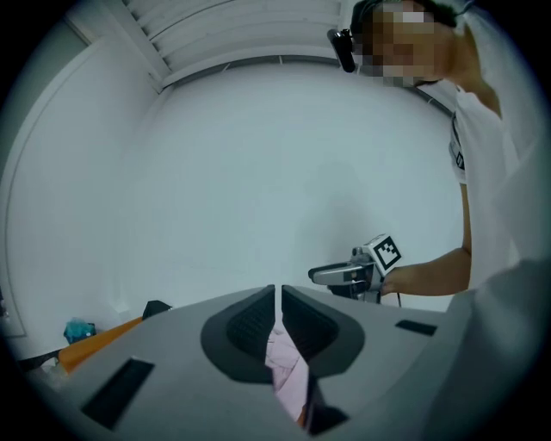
I'd like the distance from the camera to the point at (270, 212).

Approximately 24.3 in

Estimate how far from the lens the point at (286, 212) is.

Approximately 24.2 in

Please report the distance between the lens and the point at (197, 205).

Approximately 25.5 in

I'd like the distance from the camera to the point at (348, 176).

Approximately 24.5 in

